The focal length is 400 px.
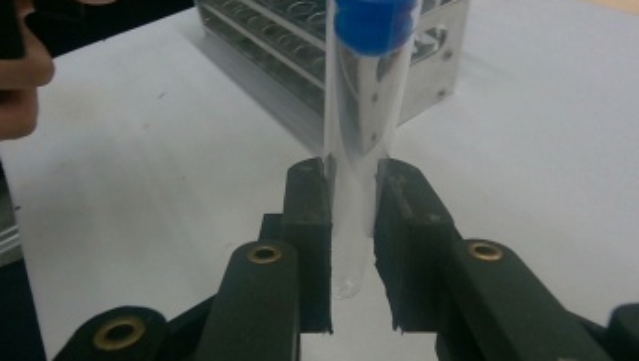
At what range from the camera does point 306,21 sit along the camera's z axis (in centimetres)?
25.0

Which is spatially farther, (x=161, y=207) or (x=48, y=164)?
(x=48, y=164)

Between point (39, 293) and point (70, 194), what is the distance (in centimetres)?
7.7

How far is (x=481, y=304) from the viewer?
0.196 feet

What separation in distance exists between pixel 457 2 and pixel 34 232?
30.5 cm

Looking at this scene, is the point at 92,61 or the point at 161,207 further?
the point at 92,61

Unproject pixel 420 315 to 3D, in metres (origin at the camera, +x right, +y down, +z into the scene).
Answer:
(0.021, 0.028, 0.081)

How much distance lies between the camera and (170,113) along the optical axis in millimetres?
329

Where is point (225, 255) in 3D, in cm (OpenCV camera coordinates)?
(-5.3, 4.3, 22.7)

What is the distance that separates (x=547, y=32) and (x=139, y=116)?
355mm

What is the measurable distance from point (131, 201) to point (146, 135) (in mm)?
69

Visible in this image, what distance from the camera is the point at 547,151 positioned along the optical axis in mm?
252

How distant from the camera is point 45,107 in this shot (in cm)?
35.8

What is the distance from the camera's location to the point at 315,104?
0.280 meters

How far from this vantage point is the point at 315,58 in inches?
9.94

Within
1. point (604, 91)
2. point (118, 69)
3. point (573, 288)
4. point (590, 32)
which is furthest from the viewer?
point (118, 69)

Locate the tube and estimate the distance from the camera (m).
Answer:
(365, 94), 0.063 m

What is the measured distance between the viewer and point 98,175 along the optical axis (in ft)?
0.940
